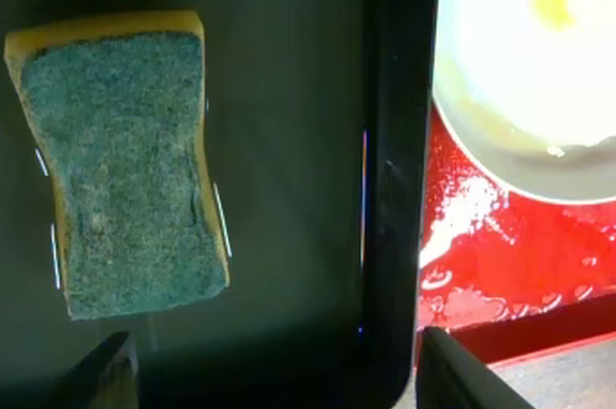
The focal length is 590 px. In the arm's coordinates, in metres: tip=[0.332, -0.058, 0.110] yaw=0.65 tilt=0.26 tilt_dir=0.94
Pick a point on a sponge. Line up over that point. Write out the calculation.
Sponge: at (128, 173)
Going straight down, the gripper lands at: (202, 152)
Error right in the image ≈ -0.023 m
Error up in the image ≈ -0.004 m
Image right, in the arm's axes = (cos(yaw), sin(yaw)) = (cos(0.65), sin(0.65)) = (0.796, 0.605)
Image up, in the arm's axes = (-sin(yaw), cos(yaw)) = (-0.605, 0.796)
Move = error right × image right + error up × image up = -0.023 × (0.796, 0.605) + (-0.004) × (-0.605, 0.796) = (-0.016, -0.017) m
Target = tip + move = (0.332, -0.058) + (-0.016, -0.017) = (0.316, -0.075) m
Distance to move = √((-0.016)² + (-0.017)²) = 0.023 m
Already lined up (within 0.02 m)? 0.023 ≥ 0.02, so no
